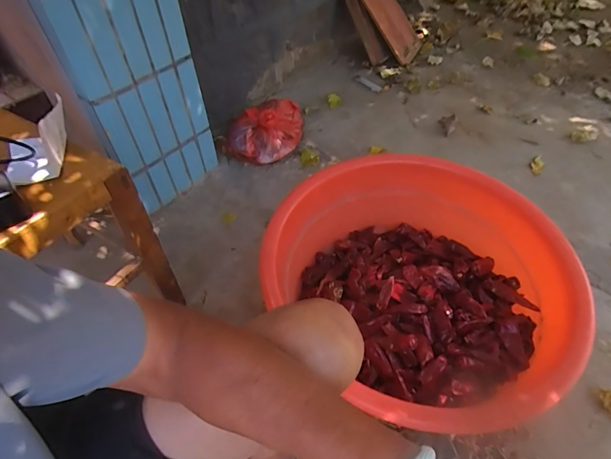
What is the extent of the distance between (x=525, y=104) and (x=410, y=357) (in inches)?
41.95

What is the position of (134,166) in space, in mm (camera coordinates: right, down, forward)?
(-433, -159, 941)

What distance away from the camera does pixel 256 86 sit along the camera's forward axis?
129.1cm

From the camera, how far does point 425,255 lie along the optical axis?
87.6cm

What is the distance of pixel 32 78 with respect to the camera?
0.97 m

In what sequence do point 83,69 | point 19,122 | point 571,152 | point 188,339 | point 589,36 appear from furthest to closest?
point 589,36
point 571,152
point 83,69
point 19,122
point 188,339

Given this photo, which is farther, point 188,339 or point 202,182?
point 202,182

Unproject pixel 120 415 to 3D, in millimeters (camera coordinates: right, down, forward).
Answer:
(-181, 182, 363)

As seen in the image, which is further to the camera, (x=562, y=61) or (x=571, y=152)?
(x=562, y=61)

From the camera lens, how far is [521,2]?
1648 millimetres

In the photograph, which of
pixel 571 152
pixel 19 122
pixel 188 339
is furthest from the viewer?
pixel 571 152

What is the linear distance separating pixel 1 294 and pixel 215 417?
0.17 metres

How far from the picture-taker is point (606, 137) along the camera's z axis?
116.3 cm

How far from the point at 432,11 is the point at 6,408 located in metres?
1.87

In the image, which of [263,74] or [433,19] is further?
[433,19]

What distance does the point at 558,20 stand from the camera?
1.56 meters

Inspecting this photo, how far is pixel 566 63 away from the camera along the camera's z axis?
54.86 inches

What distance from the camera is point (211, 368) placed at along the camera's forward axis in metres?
0.28

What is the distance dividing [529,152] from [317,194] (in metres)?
0.73

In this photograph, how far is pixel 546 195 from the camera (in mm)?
1033

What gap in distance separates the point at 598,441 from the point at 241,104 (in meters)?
1.24

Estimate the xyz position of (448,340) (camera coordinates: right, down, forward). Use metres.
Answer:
(0.256, 0.198, 0.665)

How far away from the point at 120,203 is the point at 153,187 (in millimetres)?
432
